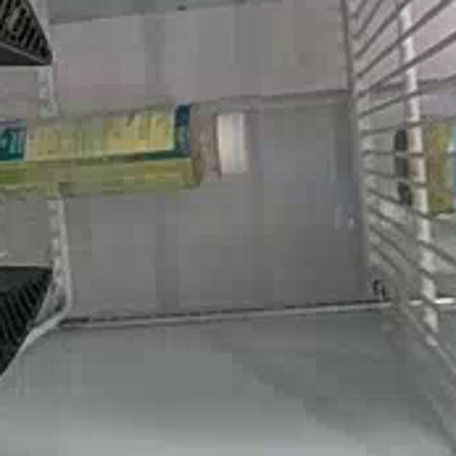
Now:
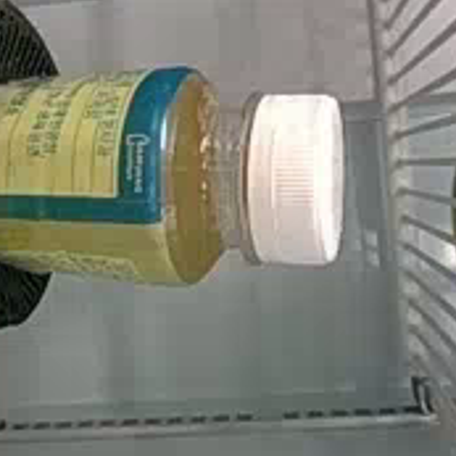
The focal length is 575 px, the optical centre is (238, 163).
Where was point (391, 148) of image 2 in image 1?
[359, 122]
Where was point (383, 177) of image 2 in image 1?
[355, 142]
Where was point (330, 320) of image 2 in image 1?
[317, 245]
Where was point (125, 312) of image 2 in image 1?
[168, 243]
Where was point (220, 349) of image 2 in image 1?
[238, 268]
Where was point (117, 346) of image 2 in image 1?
[163, 268]
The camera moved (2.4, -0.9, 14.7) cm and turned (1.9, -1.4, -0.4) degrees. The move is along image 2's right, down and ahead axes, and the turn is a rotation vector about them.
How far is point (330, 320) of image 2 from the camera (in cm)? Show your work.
In image 1: (317, 245)
Lens distortion: small
With the camera's turn undone = (317, 245) rotated by (-1.9, 1.4, 0.4) degrees = (331, 265)
Disparity in y = 265 - 320 = -55 px
Pixels from centre = 265 - 163 = 102 px
Depth = (focal length * move down - pixels from centre * move ahead) / disparity = (575 * (-0.9) - 102 * 14.7) / (-55) = (-517.5 - 1499.4) / (-55) = -2016.9 / (-55) = 36.7 cm
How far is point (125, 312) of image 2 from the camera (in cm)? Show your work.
In image 1: (168, 243)
Lens distortion: small
With the camera's turn undone = (168, 243) rotated by (-1.9, 1.4, 0.4) degrees = (181, 262)
Disparity in x = 181 - 125 = 56 px
Pixels from centre = 181 - 238 = -57 px
Depth = (focal length * move right - pixels from centre * move ahead) / disparity = (575 * 2.4 - (-57) * 14.7) / 56 = (1380 - (-837.9)) / 56 = 2217.9 / 56 = 39.6 cm
